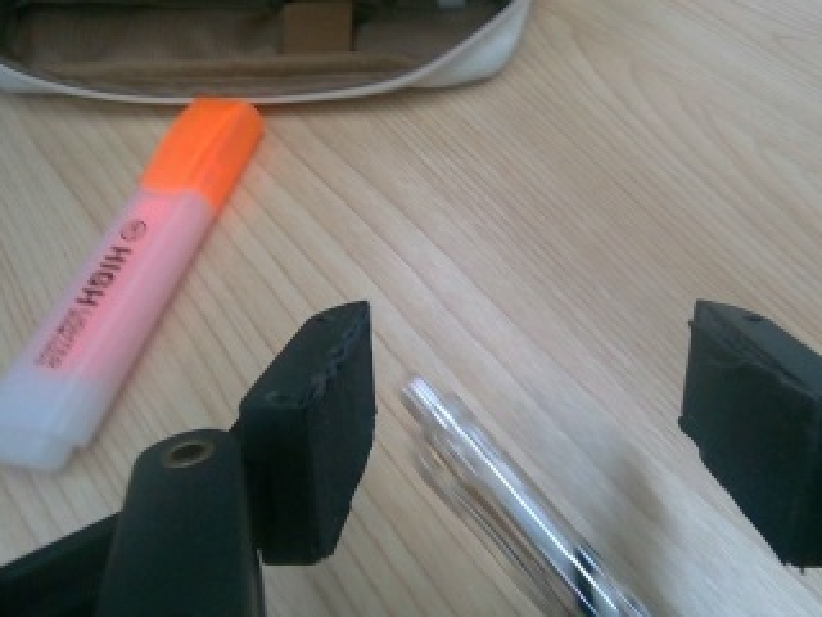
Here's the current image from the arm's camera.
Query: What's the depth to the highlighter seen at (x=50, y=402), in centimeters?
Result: 12.9 cm.
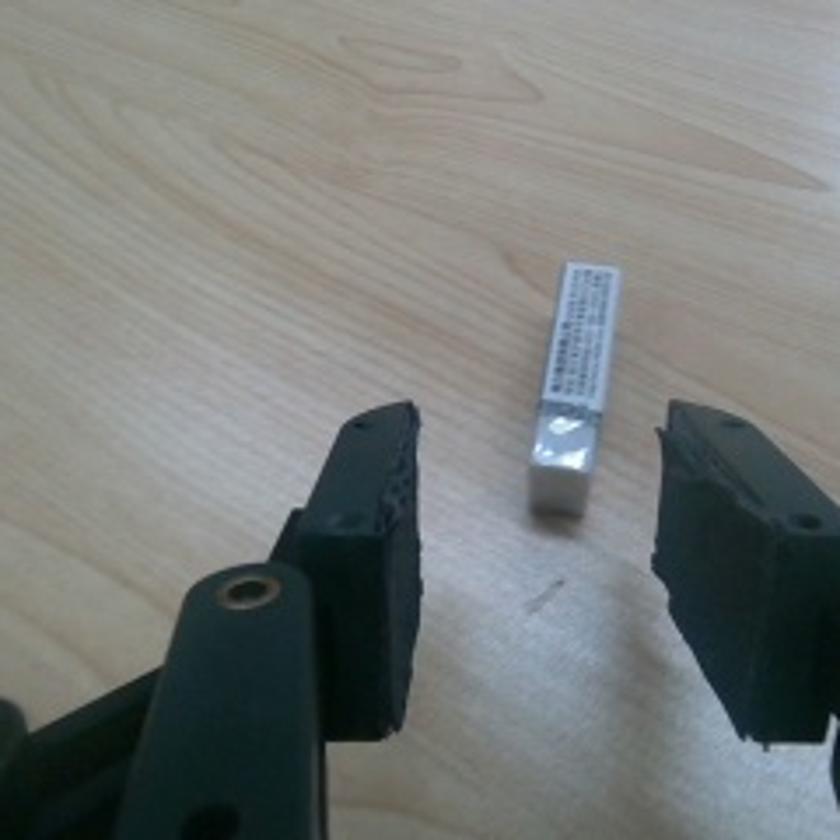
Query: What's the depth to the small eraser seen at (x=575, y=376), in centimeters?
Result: 13.0 cm.
